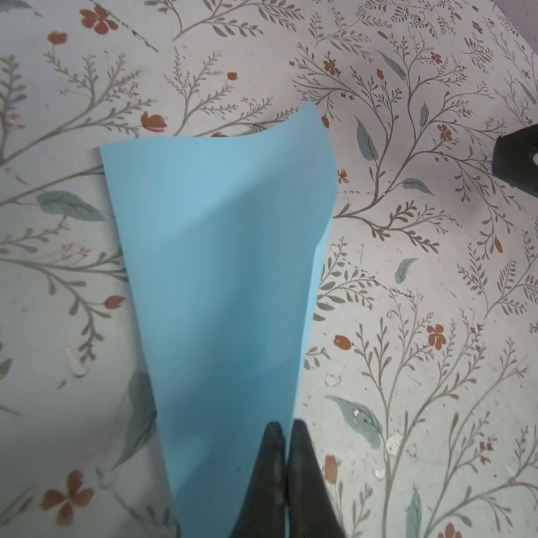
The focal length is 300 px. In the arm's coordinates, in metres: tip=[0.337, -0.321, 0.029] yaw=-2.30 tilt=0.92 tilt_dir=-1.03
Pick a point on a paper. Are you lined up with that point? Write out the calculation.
Paper: at (225, 206)
Where the gripper would land if lowered vertically: (260, 432)
Offset right in the picture ≈ -0.021 m
Offset up in the picture ≈ 0.091 m
Picture right, in the arm's axes = (cos(yaw), sin(yaw)) = (cos(-2.30), sin(-2.30)) = (-0.666, -0.746)
Picture up, in the arm's axes = (-sin(yaw), cos(yaw)) = (0.746, -0.666)
Move = offset right · picture right + offset up · picture up = -0.021 · (-0.666, -0.746) + 0.091 · (0.746, -0.666) = (0.082, -0.045) m
Goal = tip + move = (0.337, -0.321) + (0.082, -0.045) = (0.419, -0.366) m
Distance to move = √(0.082² + (-0.045)²) = 0.094 m
Lined up (within 0.02 m)? 0.094 ≥ 0.02, so no
